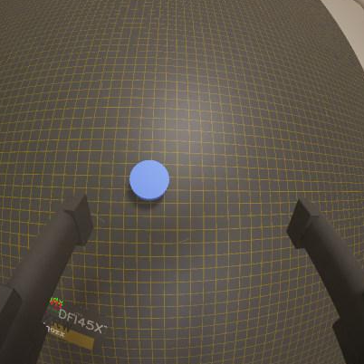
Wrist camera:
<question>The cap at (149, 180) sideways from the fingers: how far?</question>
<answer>left 3.7 cm</answer>
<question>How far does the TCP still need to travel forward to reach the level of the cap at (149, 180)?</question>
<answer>~10.5 cm</answer>
